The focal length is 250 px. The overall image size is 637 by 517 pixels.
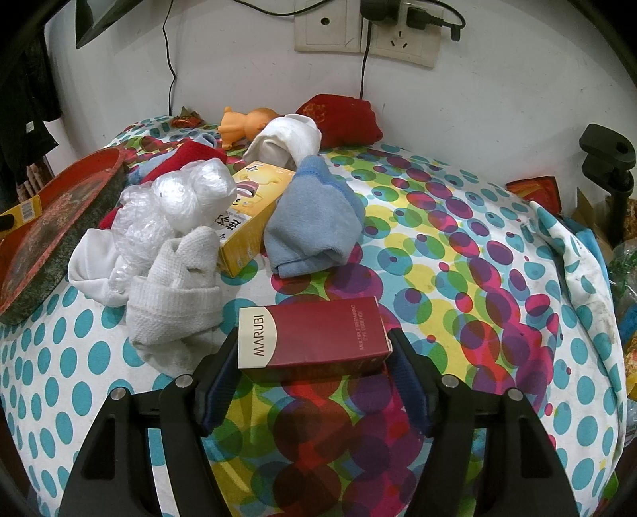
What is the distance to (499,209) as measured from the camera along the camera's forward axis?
20.4cm

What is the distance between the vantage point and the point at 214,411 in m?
0.07

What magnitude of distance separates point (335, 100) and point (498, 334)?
0.871 ft

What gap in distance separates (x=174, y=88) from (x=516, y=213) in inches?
22.46

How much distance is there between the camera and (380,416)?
0.10 m

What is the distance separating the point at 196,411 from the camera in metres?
0.06

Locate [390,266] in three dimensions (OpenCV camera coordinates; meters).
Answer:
(0.047, -0.002, 0.155)

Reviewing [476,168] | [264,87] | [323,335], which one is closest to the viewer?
[323,335]

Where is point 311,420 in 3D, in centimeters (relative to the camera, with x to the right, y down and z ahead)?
(-0.3, 7.0, 9.8)

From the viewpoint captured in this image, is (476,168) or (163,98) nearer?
(476,168)

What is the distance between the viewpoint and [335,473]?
0.08m

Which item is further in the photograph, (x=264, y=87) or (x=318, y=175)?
(x=264, y=87)

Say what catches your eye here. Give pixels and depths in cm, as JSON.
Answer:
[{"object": "maroon box", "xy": [312, 334], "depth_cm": 9.6}, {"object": "blue sock", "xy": [314, 222], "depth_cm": 12.5}, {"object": "white sock", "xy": [174, 294], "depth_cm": 8.7}]

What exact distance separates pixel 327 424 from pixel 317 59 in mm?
352

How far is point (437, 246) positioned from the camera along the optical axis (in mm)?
167

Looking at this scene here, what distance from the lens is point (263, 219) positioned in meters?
0.15

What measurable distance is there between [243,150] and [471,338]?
0.29 metres

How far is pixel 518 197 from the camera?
8.86 inches
